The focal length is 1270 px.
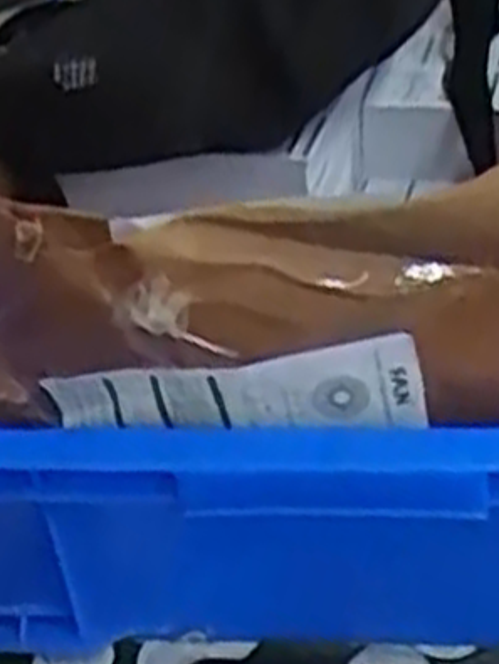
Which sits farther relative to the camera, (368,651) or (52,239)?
(368,651)

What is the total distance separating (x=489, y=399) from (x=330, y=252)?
0.257 ft

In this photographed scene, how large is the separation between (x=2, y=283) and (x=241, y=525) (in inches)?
4.71

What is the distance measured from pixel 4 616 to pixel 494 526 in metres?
0.202

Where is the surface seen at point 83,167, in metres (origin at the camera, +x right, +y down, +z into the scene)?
(-0.078, -0.076, 0.614)

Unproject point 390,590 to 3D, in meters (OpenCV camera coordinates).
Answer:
(0.054, 0.098, 0.476)

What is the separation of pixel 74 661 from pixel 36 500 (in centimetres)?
9.2

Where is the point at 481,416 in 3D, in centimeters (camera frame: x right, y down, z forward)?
(8.0, 2.9, 43.9)

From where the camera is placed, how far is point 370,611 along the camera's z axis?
0.485 metres

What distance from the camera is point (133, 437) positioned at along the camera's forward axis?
0.452 metres

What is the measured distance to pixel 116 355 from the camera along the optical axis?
0.439 m

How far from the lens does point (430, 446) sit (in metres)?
0.428

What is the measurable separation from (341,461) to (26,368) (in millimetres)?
119

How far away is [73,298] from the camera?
0.431 m

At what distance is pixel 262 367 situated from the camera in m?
0.433

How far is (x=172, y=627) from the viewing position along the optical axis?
1.662ft

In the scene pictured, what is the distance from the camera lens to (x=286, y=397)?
44.3 cm

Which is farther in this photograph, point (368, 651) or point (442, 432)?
point (368, 651)

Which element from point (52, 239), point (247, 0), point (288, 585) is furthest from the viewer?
point (247, 0)

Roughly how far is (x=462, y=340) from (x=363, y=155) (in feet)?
0.795

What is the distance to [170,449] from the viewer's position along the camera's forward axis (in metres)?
0.446

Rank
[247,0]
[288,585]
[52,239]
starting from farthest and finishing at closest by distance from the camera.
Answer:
1. [247,0]
2. [288,585]
3. [52,239]
